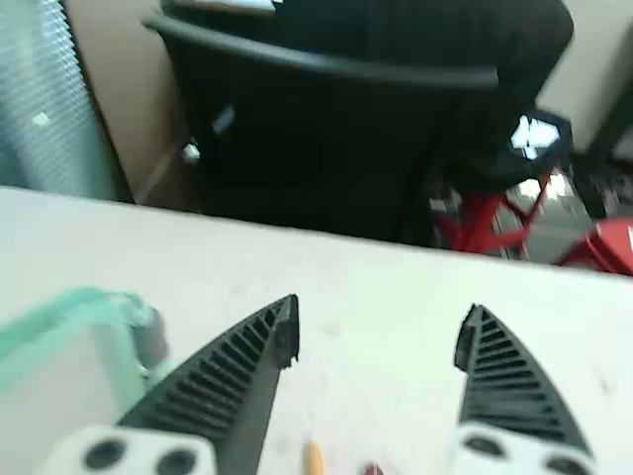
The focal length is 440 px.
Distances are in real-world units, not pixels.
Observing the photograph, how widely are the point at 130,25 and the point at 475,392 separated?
134.8 centimetres

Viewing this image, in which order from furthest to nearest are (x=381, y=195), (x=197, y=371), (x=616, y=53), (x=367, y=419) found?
(x=616, y=53) → (x=381, y=195) → (x=367, y=419) → (x=197, y=371)

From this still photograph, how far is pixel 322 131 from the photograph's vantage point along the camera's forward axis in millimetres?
720

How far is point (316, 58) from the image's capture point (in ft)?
2.011

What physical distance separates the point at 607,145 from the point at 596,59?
1.355ft

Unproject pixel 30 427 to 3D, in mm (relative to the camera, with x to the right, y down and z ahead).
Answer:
(-232, 148, 348)

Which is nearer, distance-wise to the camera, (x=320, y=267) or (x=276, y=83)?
(x=320, y=267)

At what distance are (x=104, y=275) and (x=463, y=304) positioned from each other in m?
0.394

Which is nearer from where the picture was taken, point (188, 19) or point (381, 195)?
point (188, 19)

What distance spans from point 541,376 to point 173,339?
0.388 m

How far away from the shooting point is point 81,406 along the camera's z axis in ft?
1.192

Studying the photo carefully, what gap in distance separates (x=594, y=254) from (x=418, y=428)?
2.884ft

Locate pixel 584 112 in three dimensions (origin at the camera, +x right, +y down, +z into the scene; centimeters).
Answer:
(114.1, -55.6, 198.1)

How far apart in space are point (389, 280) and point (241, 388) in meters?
0.428

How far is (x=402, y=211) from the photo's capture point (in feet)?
2.810

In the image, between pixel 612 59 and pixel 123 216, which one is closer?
pixel 123 216

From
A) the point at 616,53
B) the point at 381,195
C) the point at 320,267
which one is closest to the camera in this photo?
the point at 320,267

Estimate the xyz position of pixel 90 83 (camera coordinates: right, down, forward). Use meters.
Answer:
(-0.592, -0.388, 1.126)

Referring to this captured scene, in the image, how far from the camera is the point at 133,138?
134.0cm

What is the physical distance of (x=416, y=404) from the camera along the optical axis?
1.299 feet

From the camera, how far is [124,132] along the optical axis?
4.263ft

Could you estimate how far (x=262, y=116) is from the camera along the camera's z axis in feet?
2.335

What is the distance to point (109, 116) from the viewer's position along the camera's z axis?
1.235 meters
